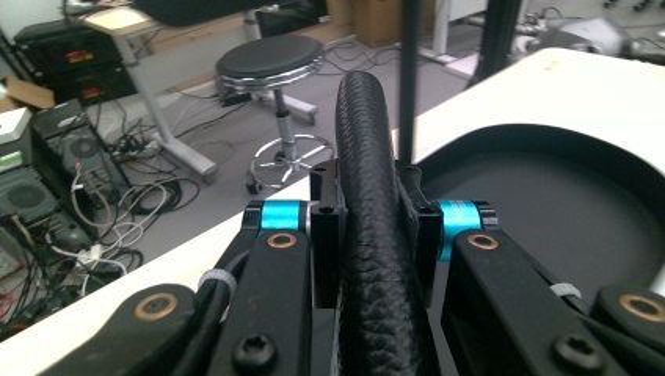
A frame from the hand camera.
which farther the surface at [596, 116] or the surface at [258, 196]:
surface at [258, 196]
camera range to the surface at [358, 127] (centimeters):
13
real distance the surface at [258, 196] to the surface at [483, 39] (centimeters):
99
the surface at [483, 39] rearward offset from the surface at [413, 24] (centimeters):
102
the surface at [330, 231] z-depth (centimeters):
9
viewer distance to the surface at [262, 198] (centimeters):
125
